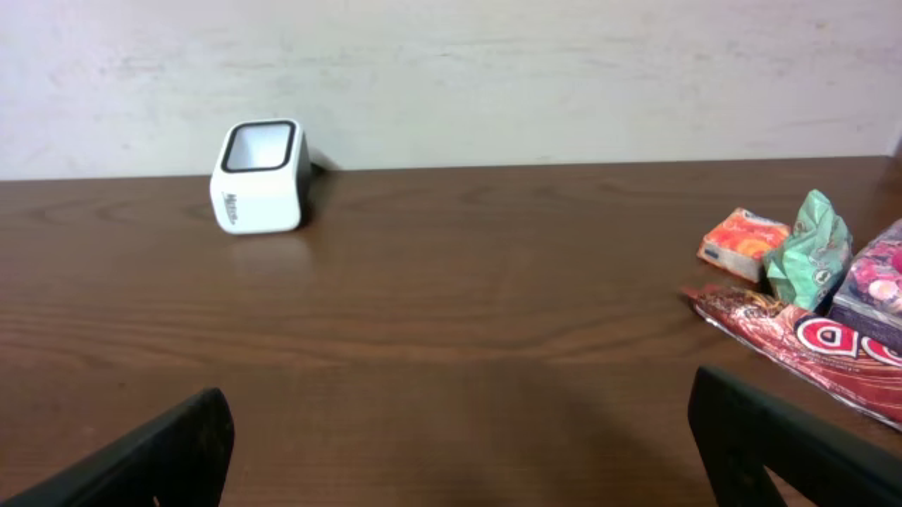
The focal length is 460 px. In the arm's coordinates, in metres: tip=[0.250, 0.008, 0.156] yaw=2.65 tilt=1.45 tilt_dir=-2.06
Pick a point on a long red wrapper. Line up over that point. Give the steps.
Long red wrapper: at (847, 364)
Spot straight below the gripper: below the picture
Gap right in the picture ≈ 0.246 m
Gap up in the picture ≈ 0.145 m
Picture right, in the arm's axes = (cos(yaw), sin(yaw)) = (cos(2.65), sin(2.65)) = (-0.882, 0.472)
Picture up, in the arm's axes = (-sin(yaw), cos(yaw)) = (-0.472, -0.882)
Move = gap right × picture right + gap up × picture up = 0.246 × (-0.882, 0.472) + 0.145 × (-0.472, -0.882) = (-0.285, -0.012) m
Goal = tip + move = (0.250, 0.008) + (-0.285, -0.012) = (-0.035, -0.004) m
Distance to move = √((-0.285)² + (-0.012)²) = 0.285 m
Lined up before moving (within 0.02 m)? 0.285 ≥ 0.02, so no
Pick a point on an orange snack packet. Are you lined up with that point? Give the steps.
Orange snack packet: at (747, 234)
Spot straight below the gripper: below the picture
Gap right in the picture ≈ 0.253 m
Gap up in the picture ≈ 0.281 m
Picture right, in the arm's axes = (cos(yaw), sin(yaw)) = (cos(2.65), sin(2.65)) = (-0.882, 0.472)
Picture up, in the arm's axes = (-sin(yaw), cos(yaw)) = (-0.472, -0.882)
Move = gap right × picture right + gap up × picture up = 0.253 × (-0.882, 0.472) + 0.281 × (-0.472, -0.882) = (-0.356, -0.128) m
Goal = tip + move = (0.250, 0.008) + (-0.356, -0.128) = (-0.106, -0.120) m
Distance to move = √((-0.356)² + (-0.128)²) = 0.378 m
Lined up (within 0.02 m)? 0.378 ≥ 0.02, so no
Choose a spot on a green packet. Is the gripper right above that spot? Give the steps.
Green packet: at (806, 265)
Spot straight below the gripper: below the picture
Gap right in the picture ≈ 0.257 m
Gap up in the picture ≈ 0.216 m
Picture right, in the arm's axes = (cos(yaw), sin(yaw)) = (cos(2.65), sin(2.65)) = (-0.882, 0.472)
Picture up, in the arm's axes = (-sin(yaw), cos(yaw)) = (-0.472, -0.882)
Move = gap right × picture right + gap up × picture up = 0.257 × (-0.882, 0.472) + 0.216 × (-0.472, -0.882) = (-0.329, -0.069) m
Goal = tip + move = (0.250, 0.008) + (-0.329, -0.069) = (-0.079, -0.061) m
Distance to move = √((-0.329)² + (-0.069)²) = 0.336 m
Lined up (within 0.02 m)? 0.336 ≥ 0.02, so no
